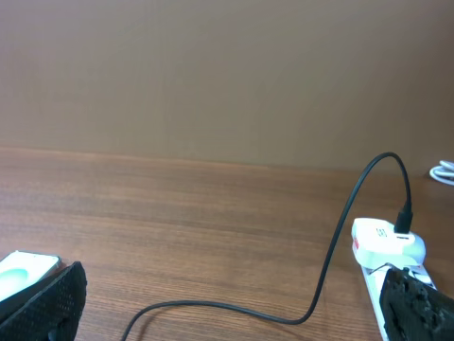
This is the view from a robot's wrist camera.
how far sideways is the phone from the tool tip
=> It comes to 24.2cm left.
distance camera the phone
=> 34.8cm.
